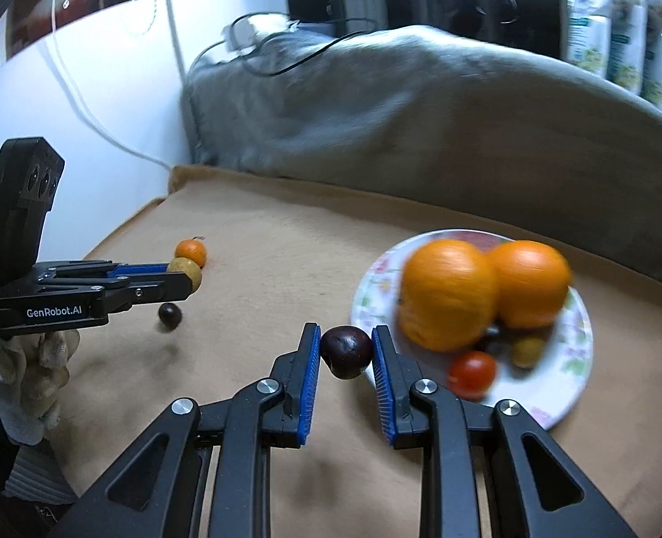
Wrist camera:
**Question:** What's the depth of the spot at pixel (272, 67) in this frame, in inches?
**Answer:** 10.3

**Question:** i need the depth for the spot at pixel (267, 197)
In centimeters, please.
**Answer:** 36.5

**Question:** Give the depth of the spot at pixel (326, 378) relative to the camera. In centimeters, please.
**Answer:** 18.5

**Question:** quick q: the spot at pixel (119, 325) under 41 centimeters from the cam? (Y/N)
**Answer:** Y

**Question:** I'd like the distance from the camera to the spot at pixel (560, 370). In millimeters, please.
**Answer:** 132

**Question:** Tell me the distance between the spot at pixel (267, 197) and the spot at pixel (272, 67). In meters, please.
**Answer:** 0.174

